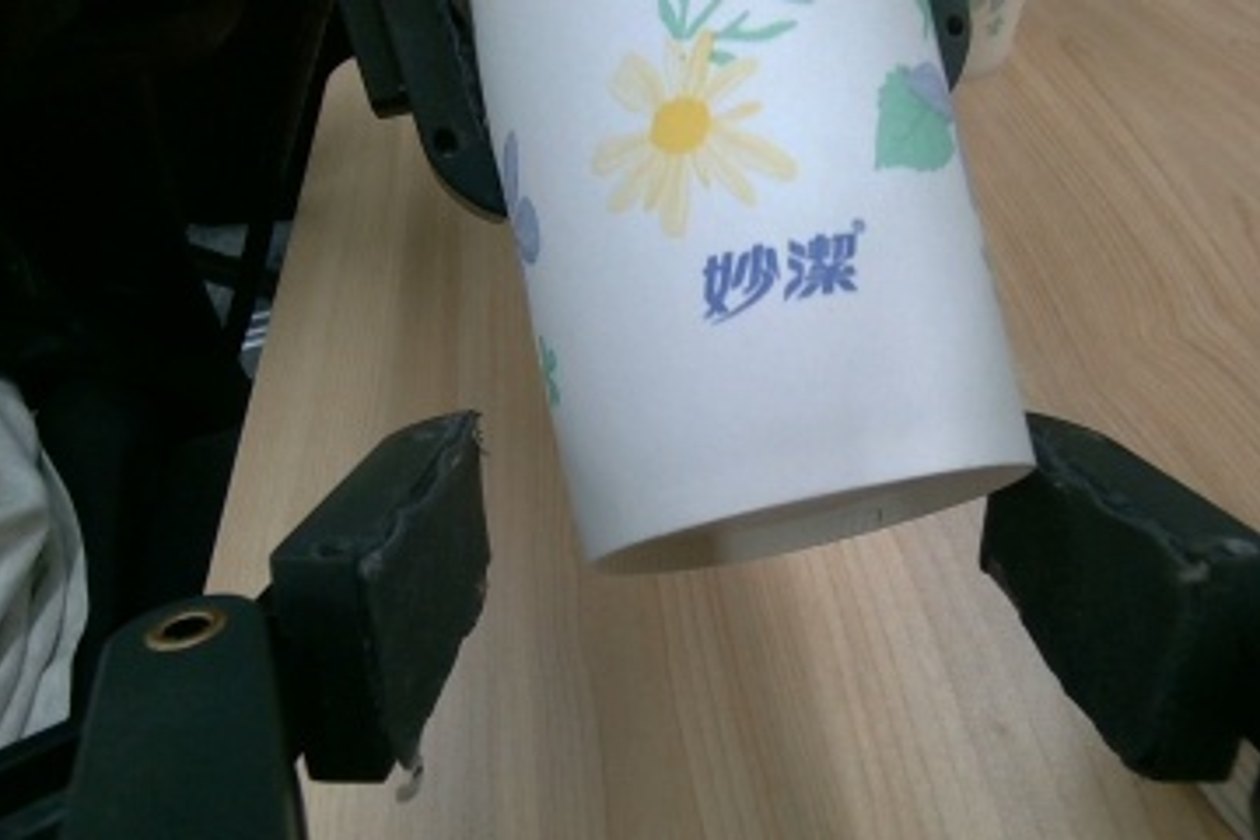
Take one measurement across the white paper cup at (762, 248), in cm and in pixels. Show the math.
True size ≈ 5.0 cm
Endpoints: (530, 297), (972, 204)
Size in pixels = √((972 - 530)² + (297 - 204)²) = 452 px
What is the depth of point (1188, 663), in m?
0.065
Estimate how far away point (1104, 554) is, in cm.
7.3
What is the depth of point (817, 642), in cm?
18.9
